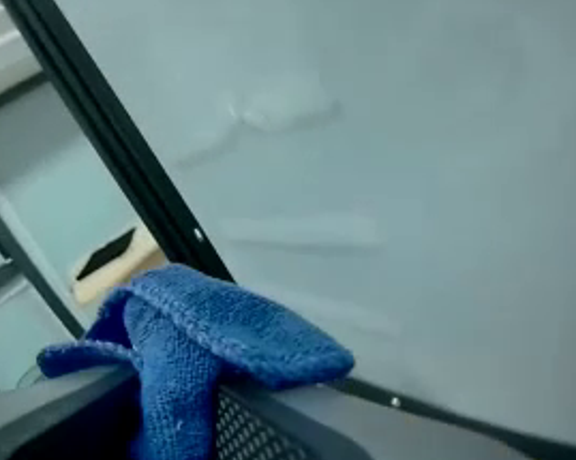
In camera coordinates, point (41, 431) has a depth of 50 millimeters.
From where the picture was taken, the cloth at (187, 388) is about 84 millimeters away.
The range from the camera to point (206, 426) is 87 millimeters.
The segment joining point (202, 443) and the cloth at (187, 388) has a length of 20 millimeters.
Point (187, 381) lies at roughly 85 millimeters from the camera.
